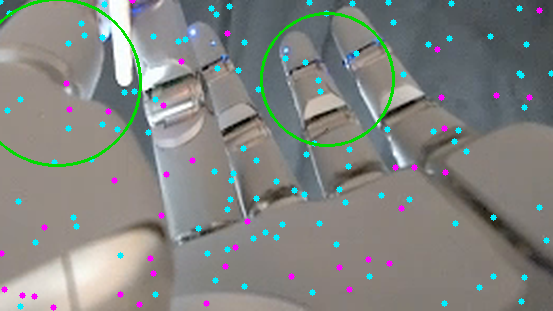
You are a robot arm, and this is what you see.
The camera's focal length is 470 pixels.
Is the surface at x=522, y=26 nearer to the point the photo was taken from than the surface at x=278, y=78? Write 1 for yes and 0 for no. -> 1
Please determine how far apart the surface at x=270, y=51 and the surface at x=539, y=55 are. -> 0.246 m
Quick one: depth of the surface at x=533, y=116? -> 0.464 m
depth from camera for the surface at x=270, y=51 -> 0.493 m
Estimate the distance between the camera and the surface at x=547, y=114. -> 0.462 m
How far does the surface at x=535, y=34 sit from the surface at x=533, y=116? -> 0.070 m
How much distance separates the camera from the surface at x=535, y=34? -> 0.438 m
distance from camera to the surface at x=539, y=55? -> 0.444 m
